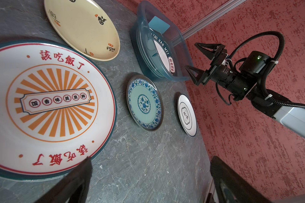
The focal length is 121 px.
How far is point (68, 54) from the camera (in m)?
0.208
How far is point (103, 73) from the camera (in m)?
0.248
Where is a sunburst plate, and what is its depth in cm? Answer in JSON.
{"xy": [51, 103], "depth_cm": 17.6}
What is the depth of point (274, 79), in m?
0.544
